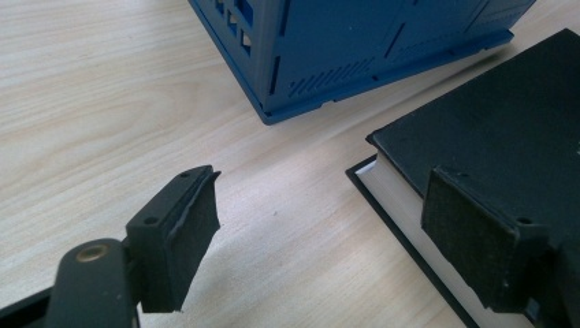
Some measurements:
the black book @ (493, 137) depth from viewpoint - 14.7 centimetres.
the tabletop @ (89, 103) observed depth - 16.0 centimetres.
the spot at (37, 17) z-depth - 18.3 centimetres.
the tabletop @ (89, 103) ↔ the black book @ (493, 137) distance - 21.2 centimetres.
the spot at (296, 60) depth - 14.5 centimetres.
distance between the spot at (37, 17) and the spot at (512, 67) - 29.4 centimetres.
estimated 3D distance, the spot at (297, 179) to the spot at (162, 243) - 10.2 centimetres.
